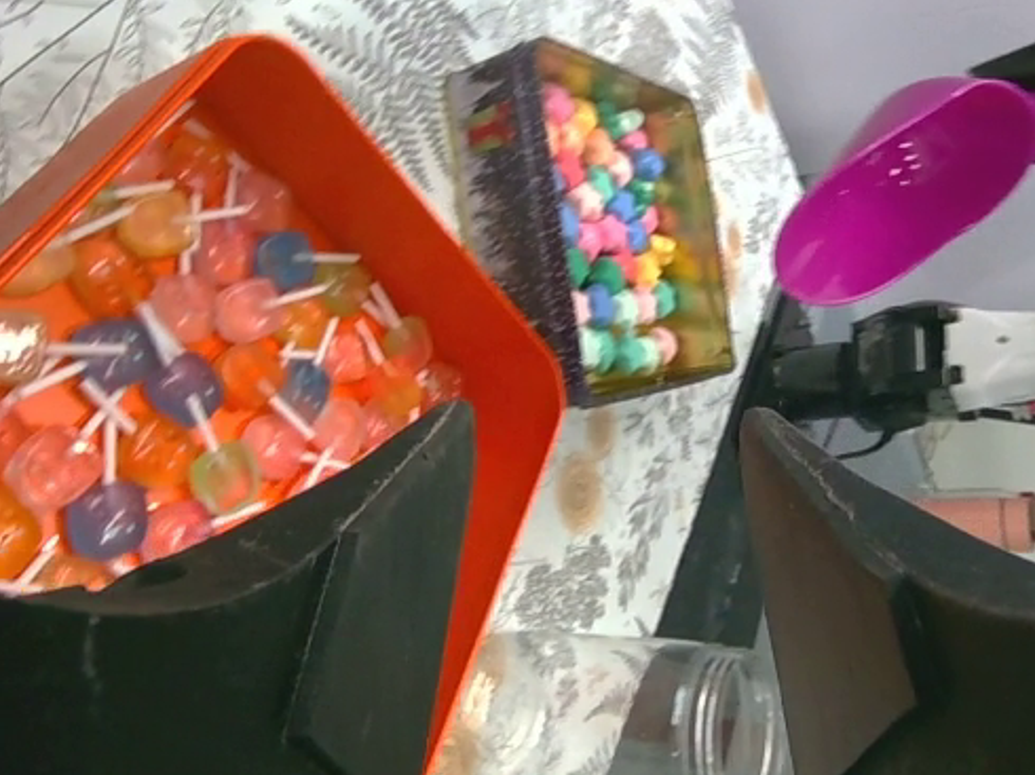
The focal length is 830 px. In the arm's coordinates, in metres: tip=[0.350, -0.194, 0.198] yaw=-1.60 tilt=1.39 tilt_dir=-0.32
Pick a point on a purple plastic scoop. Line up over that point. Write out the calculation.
Purple plastic scoop: pixel (941, 153)
Where the gripper would land: (112, 496)
Offset right in the image ≈ 0.145 m
Offset up in the image ≈ 0.119 m
Image right, in the arm's axes = (cos(yaw), sin(yaw)) = (cos(-1.60), sin(-1.60)) = (-0.029, -1.000)
Image up, in the arm's axes = (-sin(yaw), cos(yaw)) = (1.000, -0.029)
Move = offset right × image right + offset up × image up = 0.145 × (-0.029, -1.000) + 0.119 × (1.000, -0.029) = (0.115, -0.148) m
New position = tip + move = (0.350, -0.194) + (0.115, -0.148) = (0.465, -0.342) m
Distance to move = √(0.115² + (-0.148)²) = 0.187 m
Lined up before the move (within 0.02 m)? 0.187 ≥ 0.02, so no
